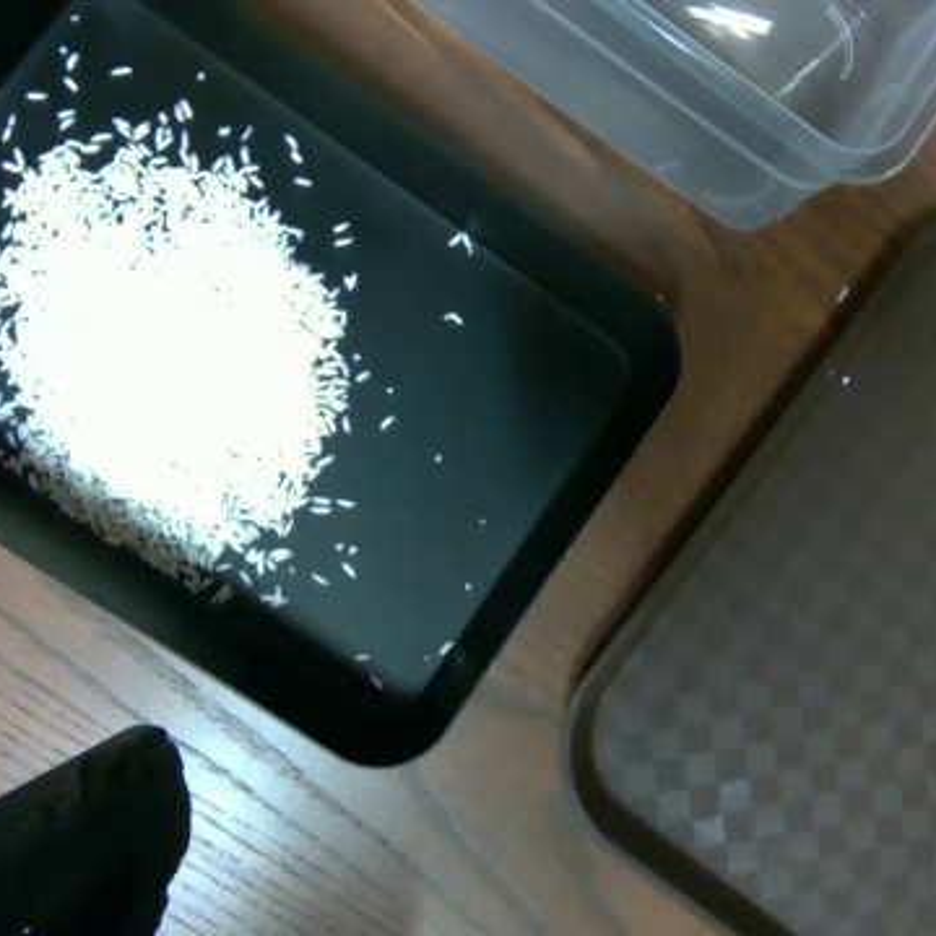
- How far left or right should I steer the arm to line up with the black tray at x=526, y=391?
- 1.9 cm left
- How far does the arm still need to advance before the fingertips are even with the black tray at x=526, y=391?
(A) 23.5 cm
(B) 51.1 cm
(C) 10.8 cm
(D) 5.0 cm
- A
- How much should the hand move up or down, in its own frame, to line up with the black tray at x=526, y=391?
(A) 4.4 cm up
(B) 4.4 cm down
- B
